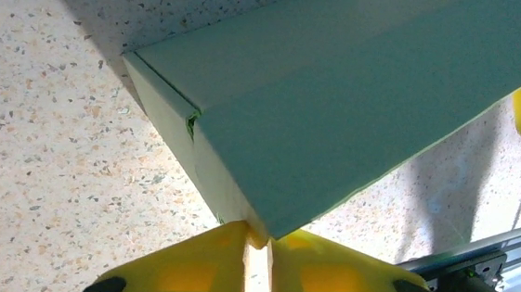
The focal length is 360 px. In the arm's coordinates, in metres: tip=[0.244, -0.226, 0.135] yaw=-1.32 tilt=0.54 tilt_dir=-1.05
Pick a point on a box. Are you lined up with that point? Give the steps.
Box: pixel (287, 104)
Going straight down, the gripper lands at: (217, 192)
Offset right in the image: about 0.018 m
Offset up in the image: about 0.030 m
Image right, in the arm's axes = (cos(yaw), sin(yaw)) = (cos(-1.32), sin(-1.32)) = (0.248, -0.969)
Image up, in the arm's axes = (-sin(yaw), cos(yaw)) = (0.969, 0.248)
Move = offset right * image right + offset up * image up = 0.018 * (0.248, -0.969) + 0.030 * (0.969, 0.248) = (0.034, -0.010) m
Target = tip + move = (0.244, -0.226) + (0.034, -0.010) = (0.278, -0.236) m
Length of the move = sqrt(0.034^2 + (-0.010)^2) = 0.035 m
Lined up (within 0.02 m)? 0.035 >= 0.02, so no
